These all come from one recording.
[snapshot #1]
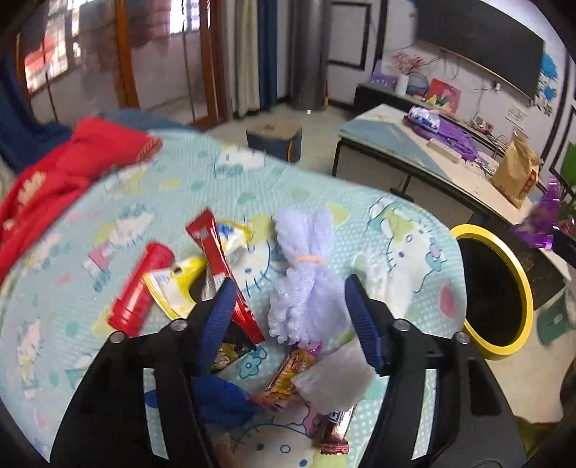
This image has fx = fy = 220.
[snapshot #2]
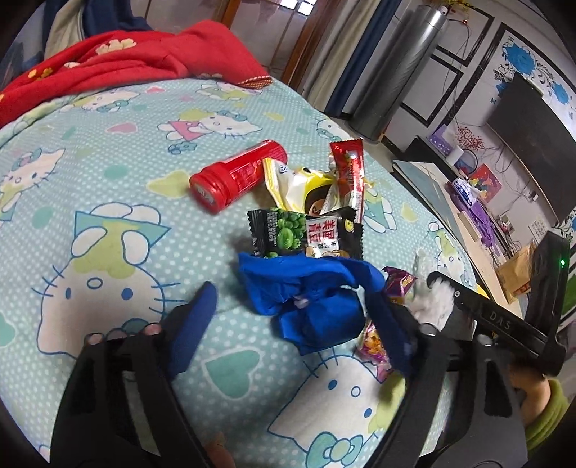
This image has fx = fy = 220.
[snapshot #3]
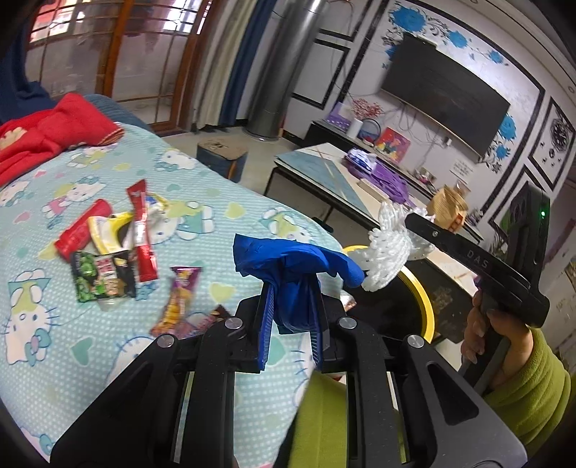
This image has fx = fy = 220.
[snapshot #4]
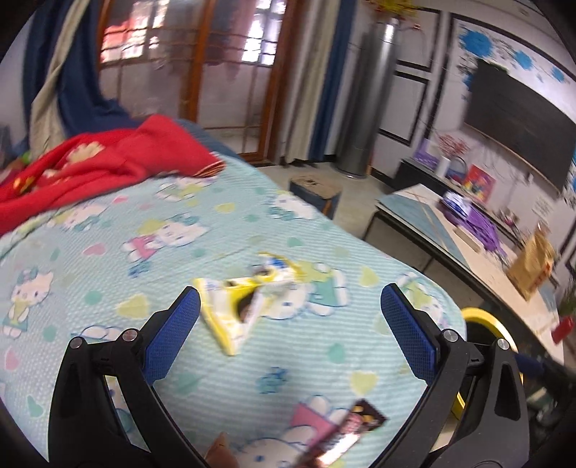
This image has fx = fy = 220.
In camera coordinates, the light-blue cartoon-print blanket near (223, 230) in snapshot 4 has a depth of 11.9 in.
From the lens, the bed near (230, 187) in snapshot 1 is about 11.3 in away.
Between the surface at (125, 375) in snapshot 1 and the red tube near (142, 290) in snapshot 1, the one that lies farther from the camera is the red tube near (142, 290) in snapshot 1.
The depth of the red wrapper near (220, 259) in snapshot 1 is 6.1 in.
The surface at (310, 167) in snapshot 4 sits 87.9 in from the camera.
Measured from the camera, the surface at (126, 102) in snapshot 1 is 42.5 in away.
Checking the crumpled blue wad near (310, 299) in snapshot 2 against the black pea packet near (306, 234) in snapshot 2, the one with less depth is the crumpled blue wad.
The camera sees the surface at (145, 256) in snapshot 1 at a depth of 7.0 in.
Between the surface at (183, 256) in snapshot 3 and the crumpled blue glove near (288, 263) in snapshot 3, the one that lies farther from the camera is the surface at (183, 256) in snapshot 3.
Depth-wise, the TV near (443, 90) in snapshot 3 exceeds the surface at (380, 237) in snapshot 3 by 48.4 in.
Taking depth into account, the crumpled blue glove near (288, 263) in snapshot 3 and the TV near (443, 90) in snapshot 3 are 92.3 in apart.
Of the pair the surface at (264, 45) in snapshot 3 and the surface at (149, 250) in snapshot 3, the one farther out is the surface at (264, 45) in snapshot 3.
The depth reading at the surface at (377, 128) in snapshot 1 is 32.5 in.
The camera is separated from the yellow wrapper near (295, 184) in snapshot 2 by 6.6 in.
